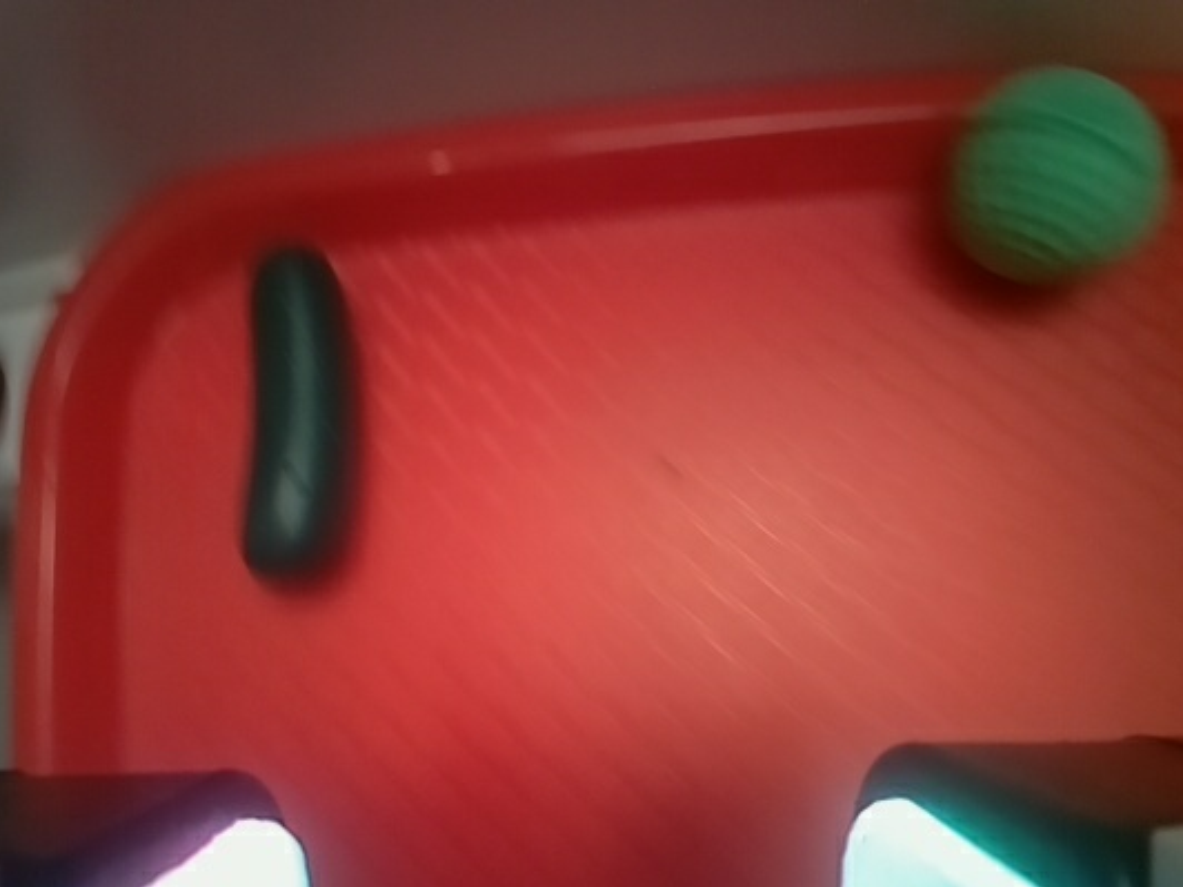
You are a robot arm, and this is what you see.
* **object width the green ball (cm):** 4
